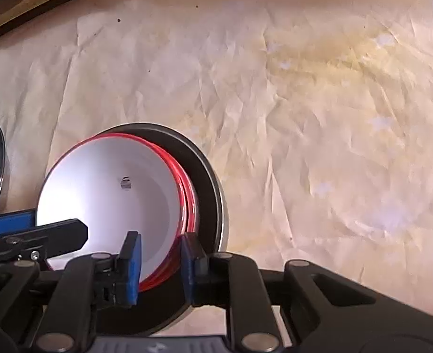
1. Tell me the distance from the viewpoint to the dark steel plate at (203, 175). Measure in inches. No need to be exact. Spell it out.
Seven inches
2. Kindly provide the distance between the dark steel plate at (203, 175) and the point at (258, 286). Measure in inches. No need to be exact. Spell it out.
Four inches
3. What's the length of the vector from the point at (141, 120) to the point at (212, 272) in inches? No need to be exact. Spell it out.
Seven inches
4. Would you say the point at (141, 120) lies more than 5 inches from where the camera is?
Yep
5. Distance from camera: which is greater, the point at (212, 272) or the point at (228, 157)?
The point at (228, 157)
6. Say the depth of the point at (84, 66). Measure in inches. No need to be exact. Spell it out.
Thirteen inches
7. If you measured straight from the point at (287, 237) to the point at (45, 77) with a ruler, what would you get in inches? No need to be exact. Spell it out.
Twelve inches
